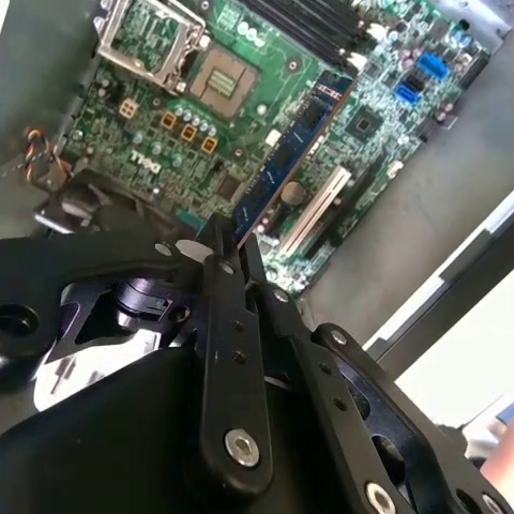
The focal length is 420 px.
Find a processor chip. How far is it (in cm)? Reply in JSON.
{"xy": [223, 82], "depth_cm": 31.9}
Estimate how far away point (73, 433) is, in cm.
6.1
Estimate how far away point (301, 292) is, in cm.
40.0
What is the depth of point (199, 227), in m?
0.373
